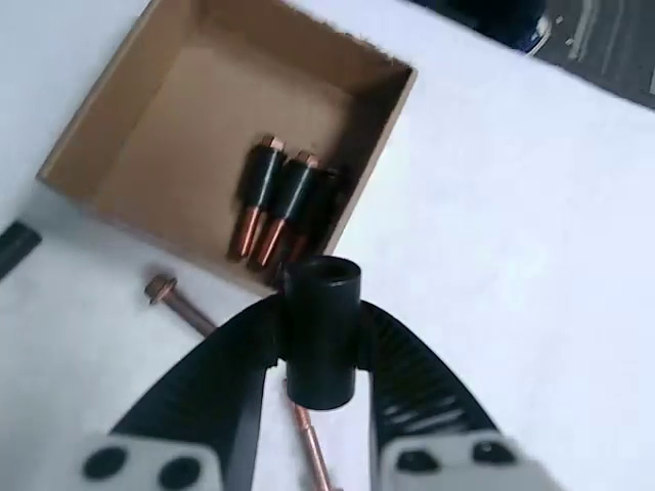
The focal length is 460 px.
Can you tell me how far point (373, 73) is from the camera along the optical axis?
0.292m

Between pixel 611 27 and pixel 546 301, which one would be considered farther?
pixel 611 27

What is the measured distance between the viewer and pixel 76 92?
29.8 cm

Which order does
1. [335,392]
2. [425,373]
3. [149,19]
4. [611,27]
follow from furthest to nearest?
1. [611,27]
2. [149,19]
3. [335,392]
4. [425,373]

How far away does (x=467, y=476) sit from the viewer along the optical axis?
0.243 feet

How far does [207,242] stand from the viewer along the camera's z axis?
0.920 feet

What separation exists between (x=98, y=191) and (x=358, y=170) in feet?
0.521

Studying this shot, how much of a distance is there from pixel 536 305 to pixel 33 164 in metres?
0.329

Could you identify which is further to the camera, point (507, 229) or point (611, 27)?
point (611, 27)

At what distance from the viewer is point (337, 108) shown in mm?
314

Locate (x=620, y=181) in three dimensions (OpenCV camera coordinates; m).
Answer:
(0.203, -0.046, 0.331)

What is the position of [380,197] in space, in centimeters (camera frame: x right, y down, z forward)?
(2.9, -3.2, 30.4)

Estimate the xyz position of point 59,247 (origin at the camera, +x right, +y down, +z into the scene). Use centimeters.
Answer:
(-16.3, 0.1, 27.3)

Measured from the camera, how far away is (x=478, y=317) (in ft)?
0.965

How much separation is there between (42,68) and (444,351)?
0.314 metres

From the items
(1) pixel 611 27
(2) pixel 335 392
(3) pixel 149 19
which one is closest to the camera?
(2) pixel 335 392

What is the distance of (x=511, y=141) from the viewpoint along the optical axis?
0.327 m

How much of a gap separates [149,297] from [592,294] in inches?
10.98

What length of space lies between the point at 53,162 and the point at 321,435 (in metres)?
0.205

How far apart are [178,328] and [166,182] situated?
9.0cm

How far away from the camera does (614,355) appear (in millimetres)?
300

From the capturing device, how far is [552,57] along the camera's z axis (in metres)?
1.198

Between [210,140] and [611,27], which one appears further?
[611,27]
